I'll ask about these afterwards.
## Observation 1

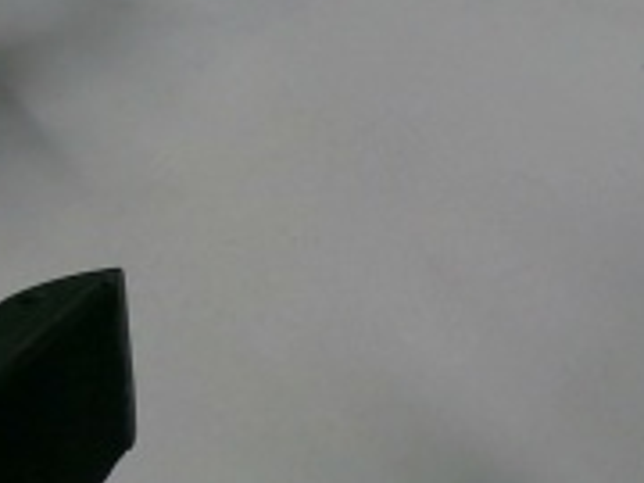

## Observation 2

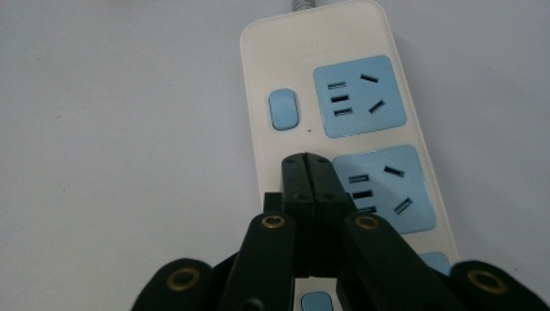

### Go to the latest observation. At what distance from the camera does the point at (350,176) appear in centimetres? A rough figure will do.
11

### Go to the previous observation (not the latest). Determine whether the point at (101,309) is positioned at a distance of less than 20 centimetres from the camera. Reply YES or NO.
YES

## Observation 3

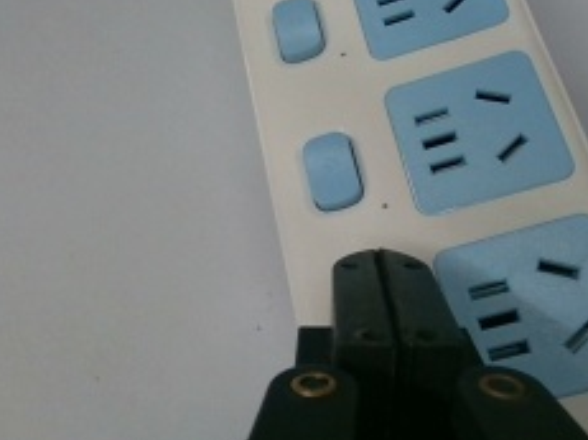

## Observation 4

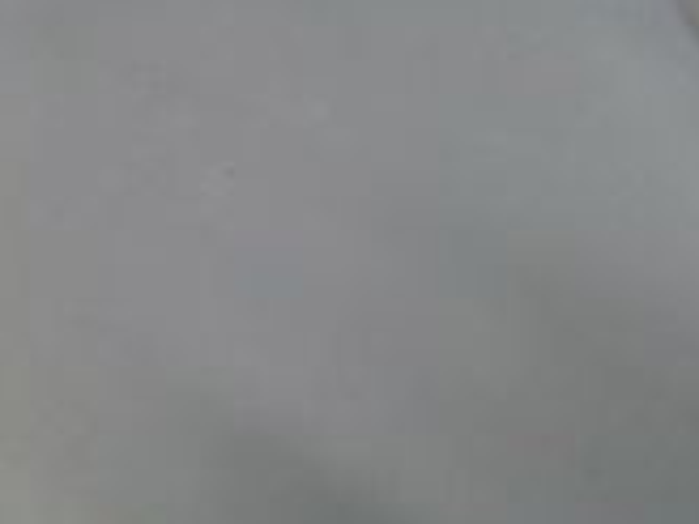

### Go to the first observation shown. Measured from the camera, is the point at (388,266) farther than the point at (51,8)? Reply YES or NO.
NO

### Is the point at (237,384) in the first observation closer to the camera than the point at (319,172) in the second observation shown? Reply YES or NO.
NO

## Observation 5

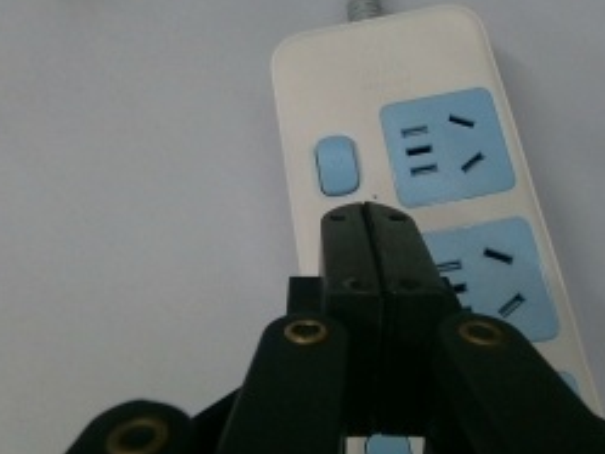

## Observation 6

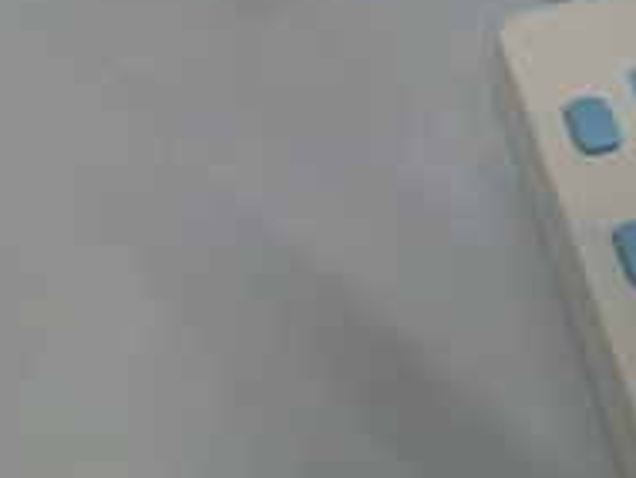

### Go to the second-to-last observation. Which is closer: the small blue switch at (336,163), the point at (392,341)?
point at (392,341)

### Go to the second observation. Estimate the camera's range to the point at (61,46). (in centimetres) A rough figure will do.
18

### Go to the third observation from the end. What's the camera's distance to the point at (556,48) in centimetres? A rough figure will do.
25

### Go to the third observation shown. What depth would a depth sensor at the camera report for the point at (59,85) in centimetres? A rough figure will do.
20

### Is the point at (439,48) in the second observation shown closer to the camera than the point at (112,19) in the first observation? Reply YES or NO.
YES

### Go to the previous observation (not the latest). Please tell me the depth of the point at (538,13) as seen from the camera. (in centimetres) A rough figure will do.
19

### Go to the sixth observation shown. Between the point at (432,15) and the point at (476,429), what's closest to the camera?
point at (476,429)

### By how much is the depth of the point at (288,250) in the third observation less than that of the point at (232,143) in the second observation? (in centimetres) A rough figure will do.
3

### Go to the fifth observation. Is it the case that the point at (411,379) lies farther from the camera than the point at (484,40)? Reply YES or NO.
NO

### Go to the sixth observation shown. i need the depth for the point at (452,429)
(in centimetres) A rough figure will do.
21

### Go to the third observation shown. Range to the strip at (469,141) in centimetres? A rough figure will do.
12

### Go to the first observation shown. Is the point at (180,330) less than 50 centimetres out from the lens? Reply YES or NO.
YES

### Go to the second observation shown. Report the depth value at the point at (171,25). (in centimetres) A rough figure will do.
18

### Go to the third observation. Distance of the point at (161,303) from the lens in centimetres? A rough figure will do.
16

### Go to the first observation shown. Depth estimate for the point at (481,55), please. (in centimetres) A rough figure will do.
26

